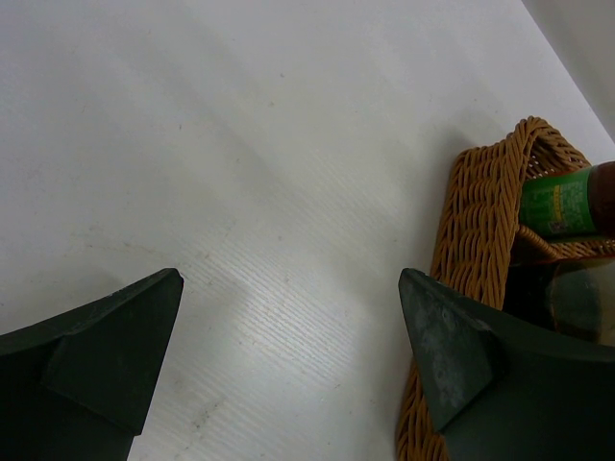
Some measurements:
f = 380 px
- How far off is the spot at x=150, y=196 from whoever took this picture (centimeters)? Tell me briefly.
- Depth: 19.6 centimetres.
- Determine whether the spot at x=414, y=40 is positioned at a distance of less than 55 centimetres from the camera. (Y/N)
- Y
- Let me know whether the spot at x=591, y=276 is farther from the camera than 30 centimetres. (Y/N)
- N
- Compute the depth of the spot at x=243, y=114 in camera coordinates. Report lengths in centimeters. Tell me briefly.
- 23.0 centimetres or so.
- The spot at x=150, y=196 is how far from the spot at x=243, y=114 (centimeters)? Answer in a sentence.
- It comes to 7.7 centimetres.
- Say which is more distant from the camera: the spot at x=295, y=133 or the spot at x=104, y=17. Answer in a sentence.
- The spot at x=295, y=133 is farther.
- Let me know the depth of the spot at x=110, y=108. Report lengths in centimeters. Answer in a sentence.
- The depth is 19.2 centimetres.
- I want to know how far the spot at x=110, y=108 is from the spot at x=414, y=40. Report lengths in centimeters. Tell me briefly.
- Looks like 25.9 centimetres.
